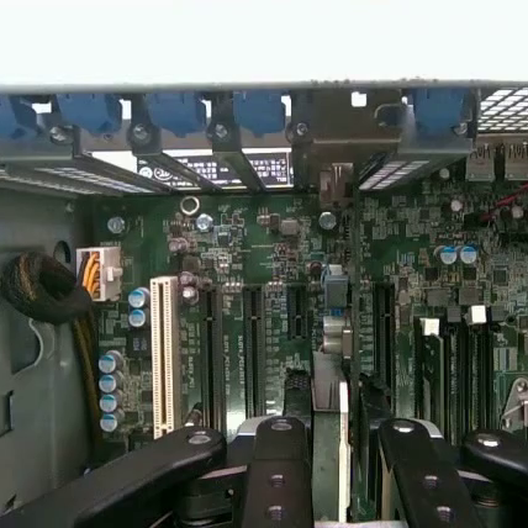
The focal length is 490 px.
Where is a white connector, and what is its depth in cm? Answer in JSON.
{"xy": [109, 255], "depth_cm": 21.5}
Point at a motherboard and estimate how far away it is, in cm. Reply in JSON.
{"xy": [512, 317], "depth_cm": 23.4}
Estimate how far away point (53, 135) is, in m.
0.120
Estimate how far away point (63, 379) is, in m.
0.211
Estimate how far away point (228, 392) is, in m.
0.229
